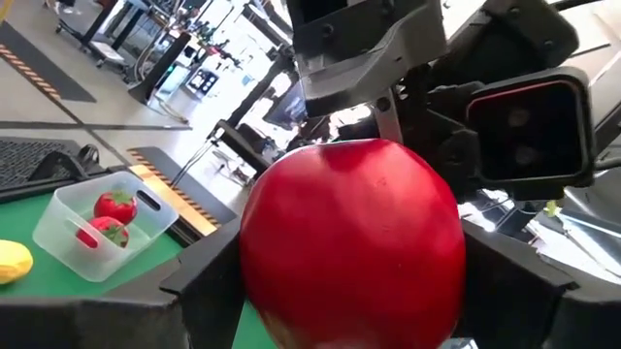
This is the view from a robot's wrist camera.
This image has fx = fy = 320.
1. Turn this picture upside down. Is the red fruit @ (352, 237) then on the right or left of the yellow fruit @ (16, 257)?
left
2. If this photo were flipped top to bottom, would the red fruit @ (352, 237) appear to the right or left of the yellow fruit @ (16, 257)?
right
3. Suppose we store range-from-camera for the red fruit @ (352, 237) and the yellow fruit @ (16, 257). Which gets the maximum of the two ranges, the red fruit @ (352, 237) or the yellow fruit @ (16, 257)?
the yellow fruit
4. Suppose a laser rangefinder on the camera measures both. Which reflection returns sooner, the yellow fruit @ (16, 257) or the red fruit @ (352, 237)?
the red fruit
